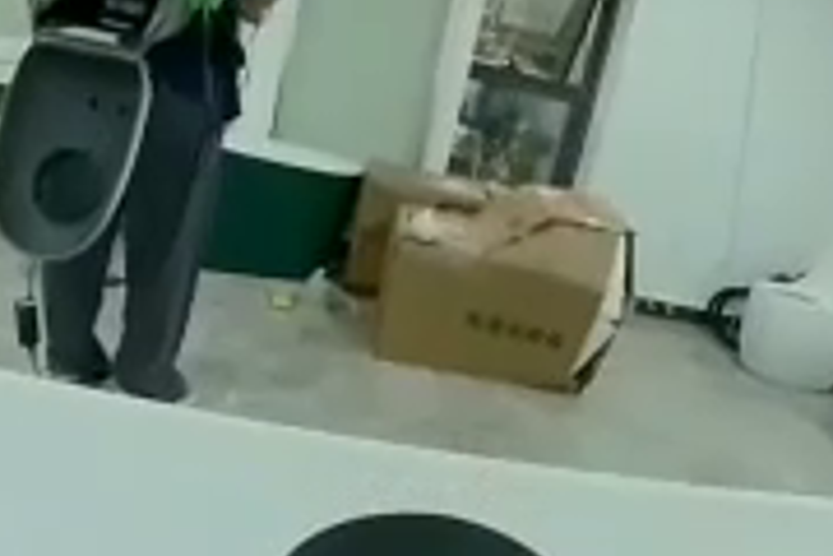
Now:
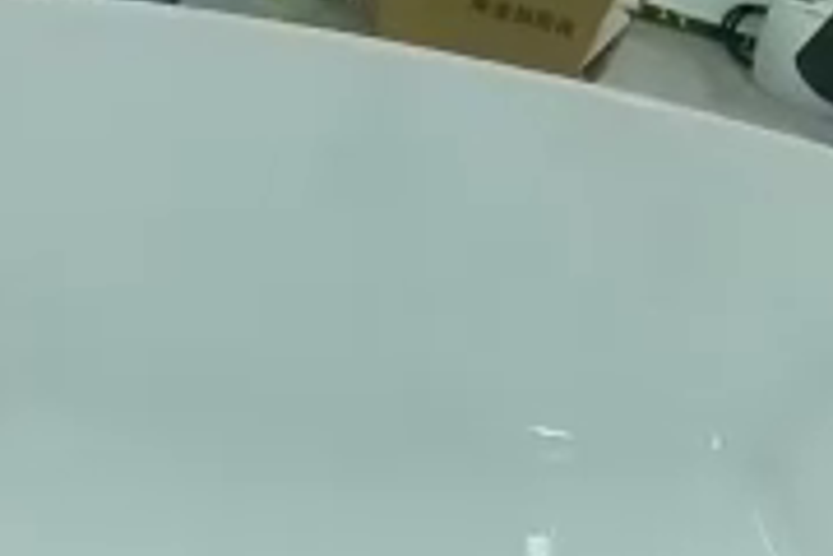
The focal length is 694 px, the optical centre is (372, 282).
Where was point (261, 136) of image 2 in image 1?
[267, 528]
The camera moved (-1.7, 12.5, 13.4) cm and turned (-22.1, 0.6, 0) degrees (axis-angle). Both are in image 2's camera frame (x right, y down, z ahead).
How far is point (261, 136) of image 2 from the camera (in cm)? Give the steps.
In image 1: (267, 528)
Lens distortion: too large to triangulate
Estimated depth ≈ 71.4 cm
